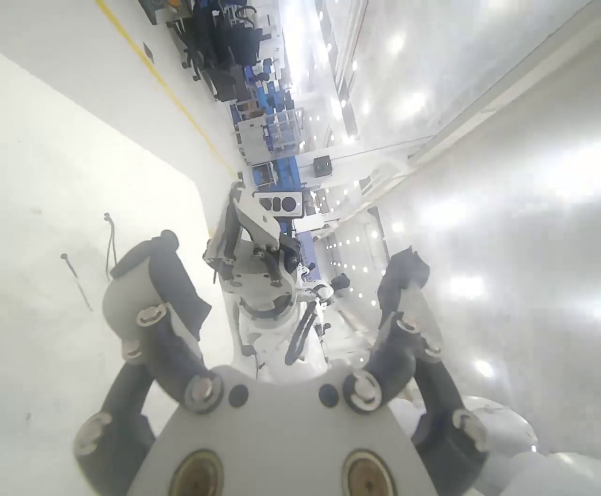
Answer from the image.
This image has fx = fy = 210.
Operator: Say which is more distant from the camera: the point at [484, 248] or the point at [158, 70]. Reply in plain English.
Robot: the point at [484, 248]
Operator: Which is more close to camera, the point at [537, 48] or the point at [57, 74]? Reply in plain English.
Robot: The point at [57, 74] is the nearer one.
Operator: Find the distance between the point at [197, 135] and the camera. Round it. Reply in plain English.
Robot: Close to 9 ft.
